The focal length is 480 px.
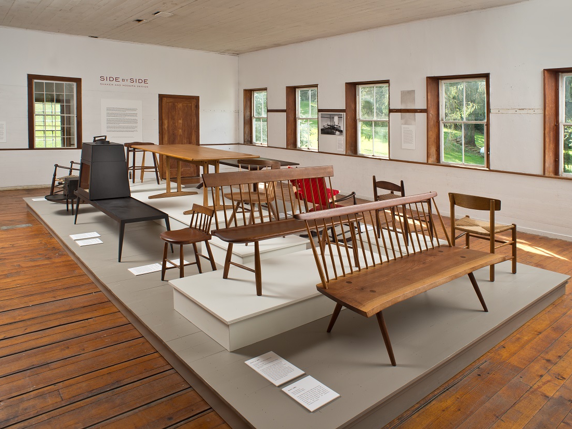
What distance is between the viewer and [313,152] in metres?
10.2

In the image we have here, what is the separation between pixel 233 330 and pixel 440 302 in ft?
5.70

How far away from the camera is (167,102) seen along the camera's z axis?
11383mm

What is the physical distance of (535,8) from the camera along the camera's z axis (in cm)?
616

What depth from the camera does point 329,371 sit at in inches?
109

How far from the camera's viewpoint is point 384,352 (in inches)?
117

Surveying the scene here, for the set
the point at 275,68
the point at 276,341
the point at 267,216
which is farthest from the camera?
the point at 275,68

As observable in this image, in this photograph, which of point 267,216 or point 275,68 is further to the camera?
point 275,68

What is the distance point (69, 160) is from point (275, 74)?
4.95 meters

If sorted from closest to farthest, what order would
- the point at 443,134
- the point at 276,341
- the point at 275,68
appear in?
the point at 276,341
the point at 443,134
the point at 275,68

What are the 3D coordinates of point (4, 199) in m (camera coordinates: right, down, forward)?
(-5.14, -0.27, 8.76)

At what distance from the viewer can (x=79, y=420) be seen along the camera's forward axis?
252 cm

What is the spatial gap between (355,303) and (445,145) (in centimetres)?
574

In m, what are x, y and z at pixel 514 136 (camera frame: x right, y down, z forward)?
(3.19, -1.08, 6.61)

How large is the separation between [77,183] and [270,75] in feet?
18.3

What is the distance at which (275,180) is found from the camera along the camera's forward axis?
416 cm

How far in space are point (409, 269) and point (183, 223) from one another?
3.09 meters

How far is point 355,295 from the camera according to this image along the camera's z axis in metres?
2.82

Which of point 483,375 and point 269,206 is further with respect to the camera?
point 269,206

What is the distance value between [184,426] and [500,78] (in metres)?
6.28

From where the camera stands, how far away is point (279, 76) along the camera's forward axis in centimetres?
1098

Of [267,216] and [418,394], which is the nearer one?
[418,394]

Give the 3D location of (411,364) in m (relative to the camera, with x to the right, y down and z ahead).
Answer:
(0.74, 0.88, 2.80)
